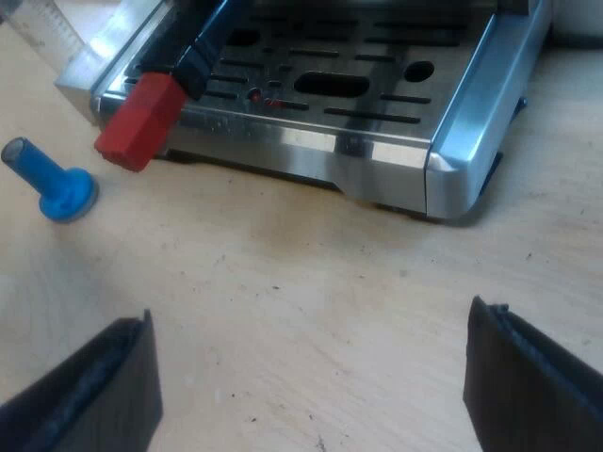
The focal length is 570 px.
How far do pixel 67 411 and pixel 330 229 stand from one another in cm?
32.0

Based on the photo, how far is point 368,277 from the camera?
1.179ft

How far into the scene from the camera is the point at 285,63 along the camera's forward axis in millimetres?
410

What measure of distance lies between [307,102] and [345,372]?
0.575ft

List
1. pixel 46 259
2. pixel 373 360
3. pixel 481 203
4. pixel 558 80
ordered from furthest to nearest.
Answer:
pixel 46 259 > pixel 558 80 > pixel 481 203 > pixel 373 360

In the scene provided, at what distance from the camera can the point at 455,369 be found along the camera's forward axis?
31.1 cm

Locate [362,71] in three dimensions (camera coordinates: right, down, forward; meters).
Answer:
(0.034, -0.108, 0.376)

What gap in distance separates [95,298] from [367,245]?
0.21 m

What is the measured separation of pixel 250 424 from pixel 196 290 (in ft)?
0.35

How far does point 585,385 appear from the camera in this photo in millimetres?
80

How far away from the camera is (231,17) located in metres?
0.29

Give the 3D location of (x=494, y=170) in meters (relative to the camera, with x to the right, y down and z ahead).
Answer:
(0.117, -0.041, 0.366)

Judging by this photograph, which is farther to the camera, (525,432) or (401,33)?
(401,33)

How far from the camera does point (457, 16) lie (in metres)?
0.37

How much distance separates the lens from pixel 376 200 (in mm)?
365

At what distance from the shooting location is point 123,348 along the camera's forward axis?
0.306 feet

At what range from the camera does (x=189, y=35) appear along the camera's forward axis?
281 millimetres

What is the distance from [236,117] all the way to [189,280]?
0.12 meters

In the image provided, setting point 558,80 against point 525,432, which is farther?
point 558,80

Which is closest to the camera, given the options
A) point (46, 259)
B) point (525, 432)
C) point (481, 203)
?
point (525, 432)

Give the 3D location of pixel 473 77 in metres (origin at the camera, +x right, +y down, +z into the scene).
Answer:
(0.096, -0.093, 0.341)

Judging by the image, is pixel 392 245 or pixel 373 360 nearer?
pixel 373 360

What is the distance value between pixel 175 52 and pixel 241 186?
0.17 metres
